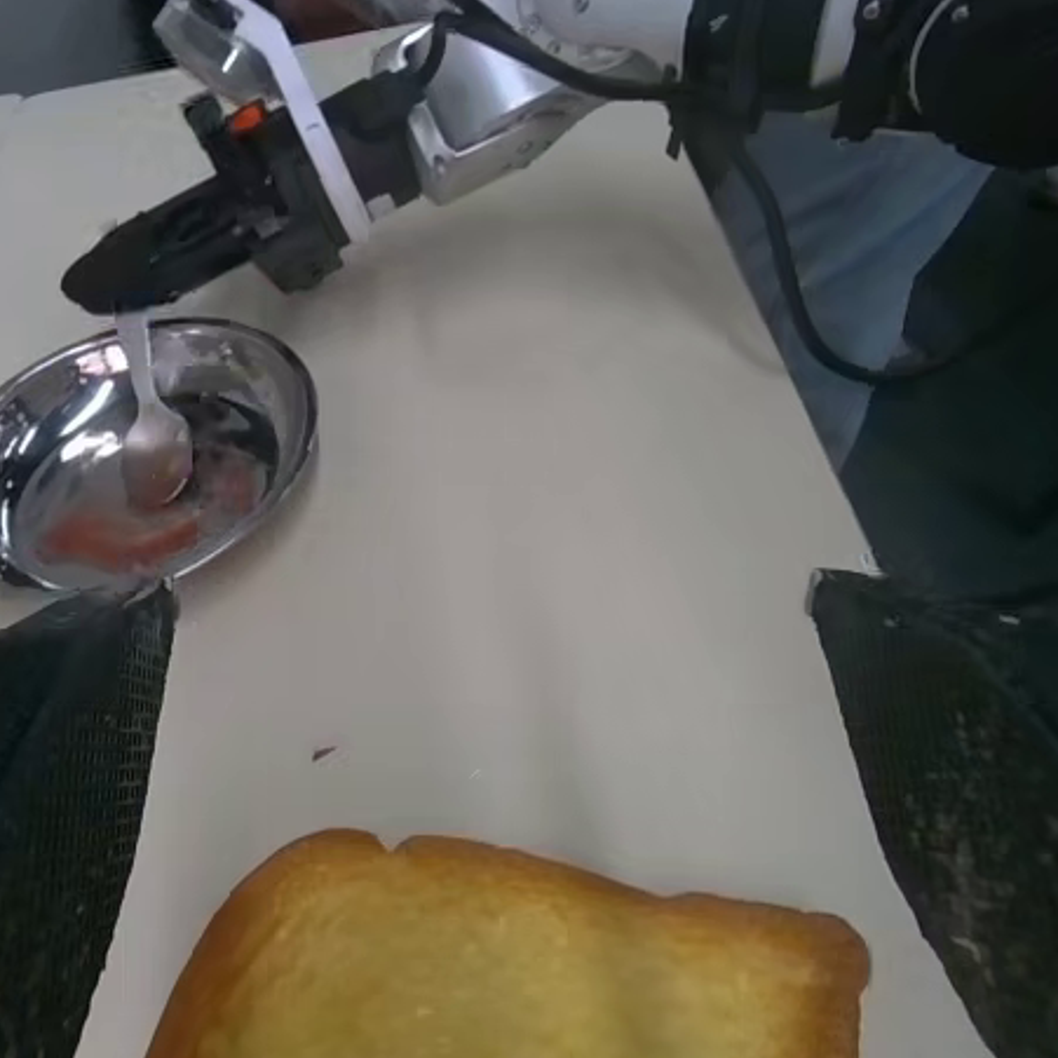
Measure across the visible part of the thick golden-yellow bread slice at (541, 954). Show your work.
Physical size ≈ 14.4 cm
Edge pixels: (193, 954), (866, 954)
Size in the image = 866 - 193 = 673 px
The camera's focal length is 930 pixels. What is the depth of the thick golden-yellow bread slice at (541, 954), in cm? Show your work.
Distance = focal length · physical size / size in the image = 930 · 14.4 / 673 = 19.9 cm
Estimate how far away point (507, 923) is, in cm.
20.0
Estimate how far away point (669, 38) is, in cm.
28.6
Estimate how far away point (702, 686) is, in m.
0.251
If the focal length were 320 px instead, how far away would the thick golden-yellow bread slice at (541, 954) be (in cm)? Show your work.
Distance = focal length · physical size / size in the image = 320 · 14.4 / 673 = 6.8 cm
